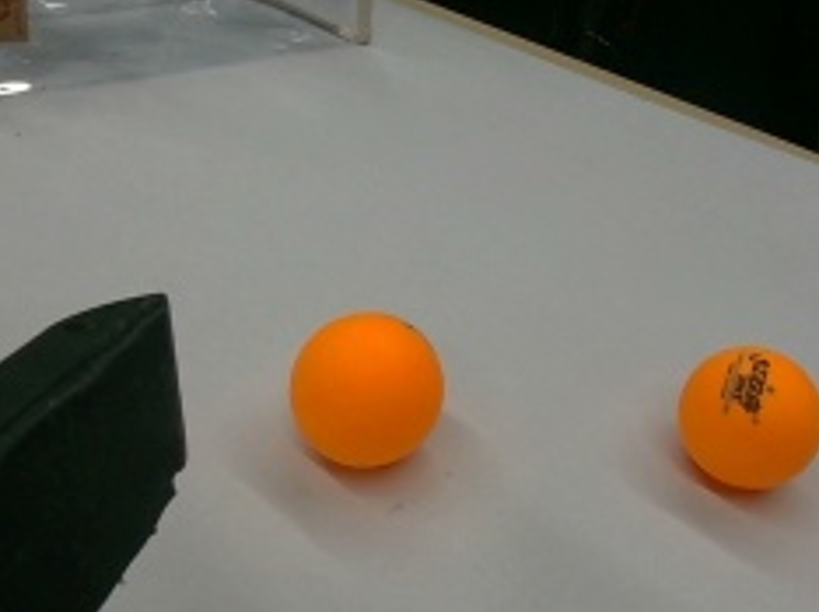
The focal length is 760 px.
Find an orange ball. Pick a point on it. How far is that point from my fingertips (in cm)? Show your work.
Where the fingertips would meet: at (542, 319), depth: about 11.2 cm
Orange ball: at (365, 389), depth: about 18.3 cm
Forward = object depth - fingertip depth = 18.3 - 11.2 = 7.1 cm
Right of the fingertips: about -3.7 cm
Down from the fingertips: about 2.1 cm
Total distance = sqrt(forward^2 + right^2 + down^2) = sqrt(7.1^2 + (-3.7)^2 + 2.1^2) = 8.3 cm
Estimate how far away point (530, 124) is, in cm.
44.2
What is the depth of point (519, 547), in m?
0.195
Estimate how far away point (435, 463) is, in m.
0.213
